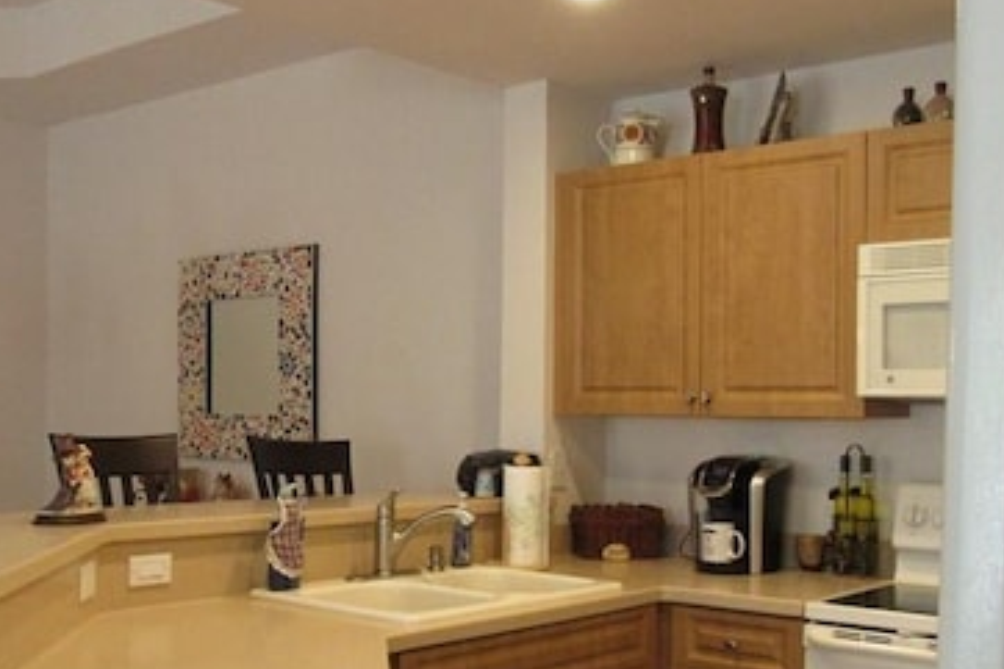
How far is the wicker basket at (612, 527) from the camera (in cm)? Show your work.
Edge pixels: (568, 530), (667, 530)
True span ≈ 31.0 cm
Apparent span = 667 - 568 = 99 px
Focal length ≈ 1210 px
Distance from the camera = focal length · true span / apparent span = 1210 · 31.0 / 99 = 378.9 cm
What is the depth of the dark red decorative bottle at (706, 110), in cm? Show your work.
Edge pixels: (708, 65), (711, 153)
True span ≈ 26.3 cm
Apparent span = √((711 - 708)² + (153 - 65)²) = 88 px
Distance from the camera = focal length · true span / apparent span = 1210 · 26.3 / 88 = 361.6 cm
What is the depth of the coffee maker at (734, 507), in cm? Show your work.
Edge pixels: (741, 454), (741, 574)
True span ≈ 34.0 cm
Apparent span = 574 - 454 = 120 px
Distance from the camera = focal length · true span / apparent span = 1210 · 34.0 / 120 = 342.8 cm
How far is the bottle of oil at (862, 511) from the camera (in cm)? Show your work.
Edge pixels: (859, 446), (870, 576)
True span ≈ 37.0 cm
Apparent span = √((870 - 859)² + (576 - 446)²) = 130 px
Distance from the camera = focal length · true span / apparent span = 1210 · 37.0 / 130 = 344.4 cm
